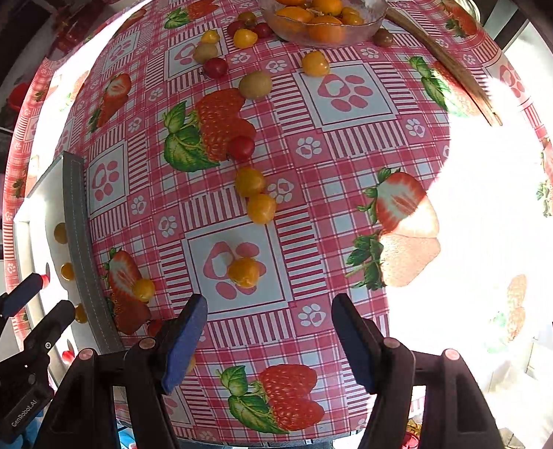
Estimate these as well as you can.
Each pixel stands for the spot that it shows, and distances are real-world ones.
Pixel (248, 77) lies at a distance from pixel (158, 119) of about 102 millimetres.
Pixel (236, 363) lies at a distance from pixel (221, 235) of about 106 millimetres.
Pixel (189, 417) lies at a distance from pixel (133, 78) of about 402 millimetres.
